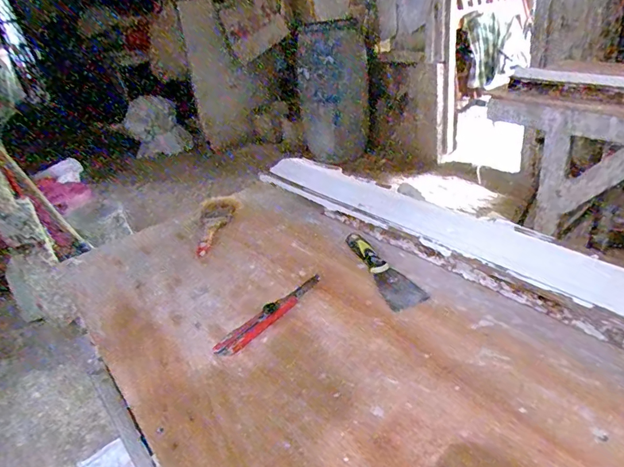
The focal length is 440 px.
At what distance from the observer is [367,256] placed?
0.71 meters

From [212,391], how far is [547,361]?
39.2 cm

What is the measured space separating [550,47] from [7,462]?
276.9cm

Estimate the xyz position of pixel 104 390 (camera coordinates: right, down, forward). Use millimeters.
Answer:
(-727, 554, 1542)

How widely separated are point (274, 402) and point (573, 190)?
1.28 m

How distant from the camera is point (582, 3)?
6.223 ft

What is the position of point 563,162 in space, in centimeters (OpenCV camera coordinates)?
(78.4, -22.1, 137.0)

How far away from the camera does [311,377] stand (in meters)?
0.52

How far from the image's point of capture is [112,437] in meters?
1.42

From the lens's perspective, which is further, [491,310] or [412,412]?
[491,310]

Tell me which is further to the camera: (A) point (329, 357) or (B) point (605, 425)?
(A) point (329, 357)

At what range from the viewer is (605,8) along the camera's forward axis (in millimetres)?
1808

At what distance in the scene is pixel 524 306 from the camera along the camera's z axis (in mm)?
581

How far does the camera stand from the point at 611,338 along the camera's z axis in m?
0.51

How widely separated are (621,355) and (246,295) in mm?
482

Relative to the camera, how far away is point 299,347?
56.2cm

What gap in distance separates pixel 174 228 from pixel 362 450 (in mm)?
614

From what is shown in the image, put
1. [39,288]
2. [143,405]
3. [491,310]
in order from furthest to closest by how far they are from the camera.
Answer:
[39,288]
[491,310]
[143,405]

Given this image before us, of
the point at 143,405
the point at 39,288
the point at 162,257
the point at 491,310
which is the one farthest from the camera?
the point at 39,288

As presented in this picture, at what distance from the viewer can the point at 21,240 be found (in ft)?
5.47

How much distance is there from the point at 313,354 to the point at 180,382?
0.17m

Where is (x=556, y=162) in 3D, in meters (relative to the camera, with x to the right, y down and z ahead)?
(0.771, -0.224, 1.385)

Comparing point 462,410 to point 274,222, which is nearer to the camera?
point 462,410
